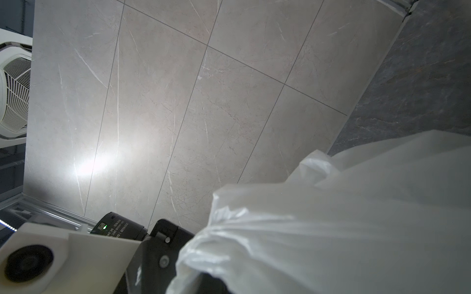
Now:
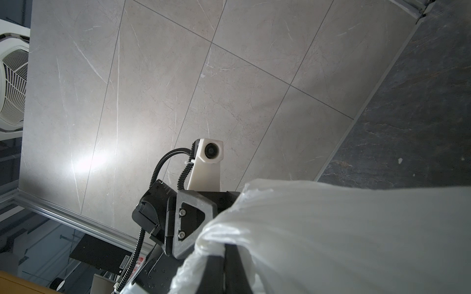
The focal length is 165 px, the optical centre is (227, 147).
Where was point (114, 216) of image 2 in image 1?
hidden
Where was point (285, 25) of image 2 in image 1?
[278, 26]
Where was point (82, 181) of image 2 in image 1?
[85, 184]
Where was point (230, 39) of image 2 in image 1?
[225, 41]
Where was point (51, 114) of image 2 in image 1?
[53, 119]
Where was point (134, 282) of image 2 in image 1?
moved
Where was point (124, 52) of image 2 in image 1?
[123, 57]
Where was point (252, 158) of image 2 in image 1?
[250, 156]
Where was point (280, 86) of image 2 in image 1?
[274, 86]
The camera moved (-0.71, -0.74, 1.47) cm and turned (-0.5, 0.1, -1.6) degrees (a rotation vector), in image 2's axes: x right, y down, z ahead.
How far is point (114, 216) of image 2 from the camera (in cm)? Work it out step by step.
Same point in image 1: hidden, so can't triangulate
Estimated depth ≈ 62.8 cm
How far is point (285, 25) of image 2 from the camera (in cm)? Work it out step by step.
Same point in image 1: (278, 26)
Lens distortion: small, but non-square pixels can throw off triangulation
Estimated depth ≈ 43.6 cm
